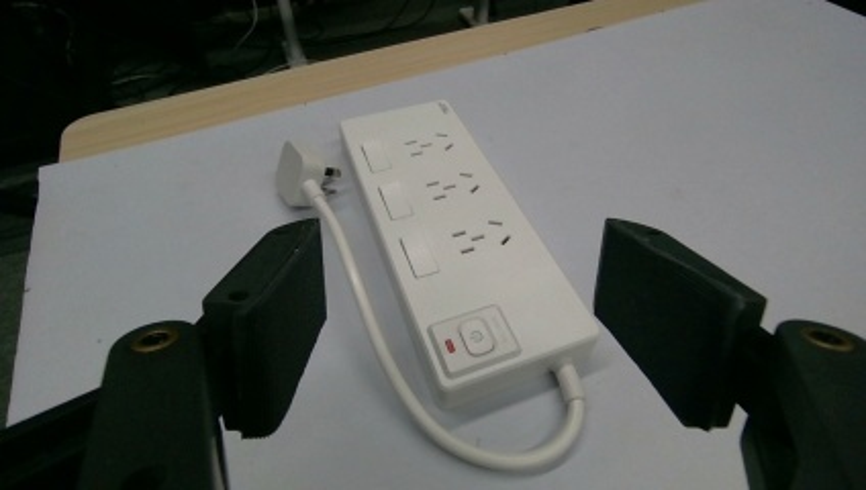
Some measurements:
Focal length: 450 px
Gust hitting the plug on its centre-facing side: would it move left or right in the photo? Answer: left
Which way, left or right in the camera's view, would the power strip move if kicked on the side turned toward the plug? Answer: right
